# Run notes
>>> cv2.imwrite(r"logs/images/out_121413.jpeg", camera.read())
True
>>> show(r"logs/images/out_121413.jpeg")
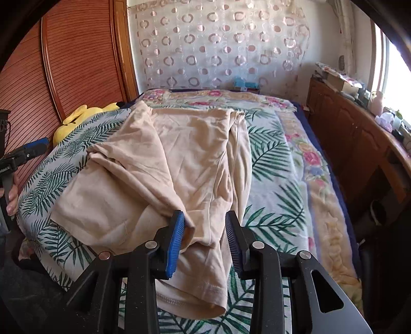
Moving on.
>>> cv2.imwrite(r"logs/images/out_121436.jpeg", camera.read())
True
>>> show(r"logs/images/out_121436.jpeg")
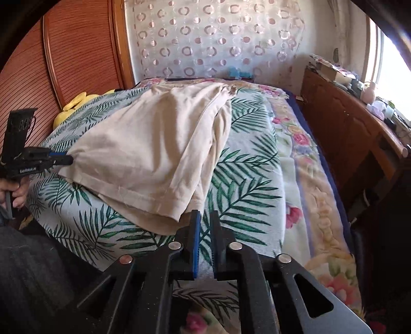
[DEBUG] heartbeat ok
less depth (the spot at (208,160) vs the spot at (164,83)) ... The spot at (208,160).
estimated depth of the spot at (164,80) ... 1.353 meters.
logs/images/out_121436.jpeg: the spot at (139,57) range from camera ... 1.745 meters.
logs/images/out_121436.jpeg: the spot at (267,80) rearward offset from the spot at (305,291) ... 1.663 meters.
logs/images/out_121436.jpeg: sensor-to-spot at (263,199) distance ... 0.179 meters.
